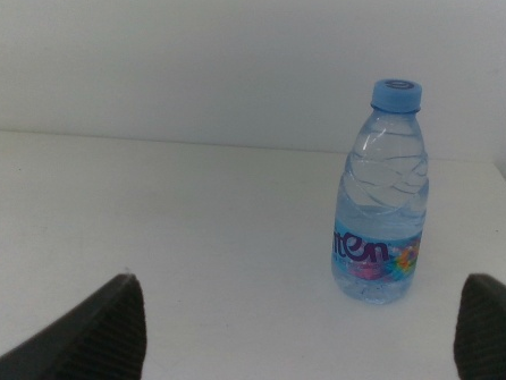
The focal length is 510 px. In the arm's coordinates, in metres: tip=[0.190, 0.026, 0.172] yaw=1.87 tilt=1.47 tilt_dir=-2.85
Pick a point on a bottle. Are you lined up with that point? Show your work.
Bottle: at (384, 180)
Spot straight below the gripper: below the image
Offset right in the image ≈ 0.072 m
Offset up in the image ≈ 0.216 m
Image right, in the arm's axes = (cos(yaw), sin(yaw)) = (cos(1.87), sin(1.87)) = (-0.295, 0.956)
Image up, in the arm's axes = (-sin(yaw), cos(yaw)) = (-0.956, -0.295)
Move = offset right * image right + offset up * image up = 0.072 * (-0.295, 0.956) + 0.216 * (-0.956, -0.295) = (-0.228, 0.005) m
New position = tip + move = (0.190, 0.026) + (-0.228, 0.005) = (-0.038, 0.031) m
Distance to move = sqrt((-0.228)^2 + 0.005^2) = 0.228 m
Lined up (within 0.02 m)? 0.228 >= 0.02, so no
